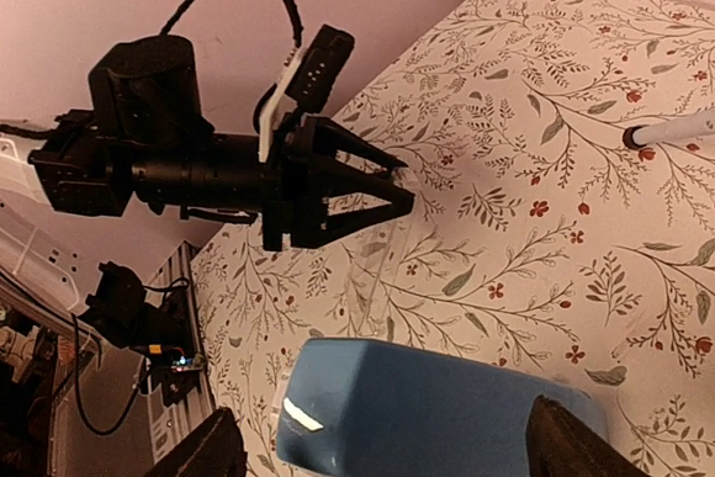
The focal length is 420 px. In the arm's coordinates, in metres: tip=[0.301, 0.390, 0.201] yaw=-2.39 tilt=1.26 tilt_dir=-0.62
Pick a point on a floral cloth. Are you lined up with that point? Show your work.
Floral cloth: pixel (581, 260)
Spot straight below the gripper: (401, 434)
Gap right in the image ≈ 0.057 m
Gap up in the image ≈ 0.145 m
Image right, in the arm's axes = (cos(yaw), sin(yaw)) = (cos(-2.39), sin(-2.39)) = (-0.731, -0.683)
Image up, in the arm's axes = (-sin(yaw), cos(yaw)) = (0.683, -0.731)
Move = gap right × image right + gap up × image up = 0.057 × (-0.731, -0.683) + 0.145 × (0.683, -0.731) = (0.057, -0.145) m
New position = tip + move = (0.301, 0.390) + (0.057, -0.145) = (0.358, 0.245) m
Length of the move = √(0.057² + (-0.145)²) = 0.156 m
Lined up (within 0.02 m)? 0.156 ≥ 0.02, so no
